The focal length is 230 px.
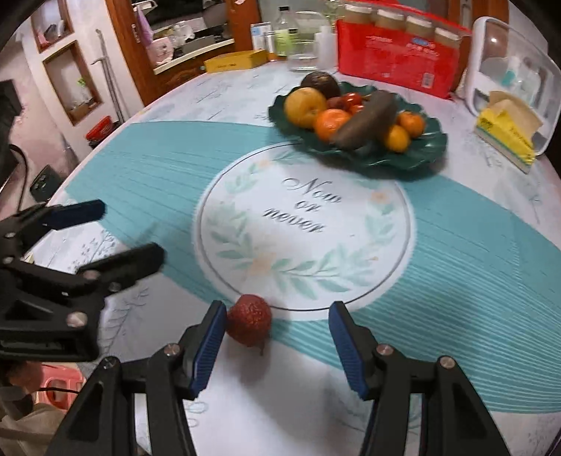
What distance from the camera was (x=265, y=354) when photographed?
0.128 m

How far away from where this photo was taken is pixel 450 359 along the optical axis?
2.31 inches

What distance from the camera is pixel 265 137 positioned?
10.85 inches

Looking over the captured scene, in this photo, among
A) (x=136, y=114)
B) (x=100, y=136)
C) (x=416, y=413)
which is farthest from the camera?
(x=100, y=136)

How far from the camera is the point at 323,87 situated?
0.249m

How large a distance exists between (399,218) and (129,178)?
340 mm

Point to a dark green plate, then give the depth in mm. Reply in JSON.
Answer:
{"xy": [428, 151], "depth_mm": 214}

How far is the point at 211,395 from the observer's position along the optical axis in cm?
11.3

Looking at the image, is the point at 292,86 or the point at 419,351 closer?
the point at 419,351

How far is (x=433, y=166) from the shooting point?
221 mm

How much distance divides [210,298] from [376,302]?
4.71 inches

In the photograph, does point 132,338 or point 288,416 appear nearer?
point 288,416

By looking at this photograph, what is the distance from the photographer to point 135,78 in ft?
2.931

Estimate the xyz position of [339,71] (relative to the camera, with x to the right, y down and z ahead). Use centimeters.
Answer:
(14.6, -39.3, 45.0)

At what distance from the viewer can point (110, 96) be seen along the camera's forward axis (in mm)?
965

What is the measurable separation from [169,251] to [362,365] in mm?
177

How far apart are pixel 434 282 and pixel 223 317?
154 mm

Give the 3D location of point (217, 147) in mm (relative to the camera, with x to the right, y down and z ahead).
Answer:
(-81, -106, 274)
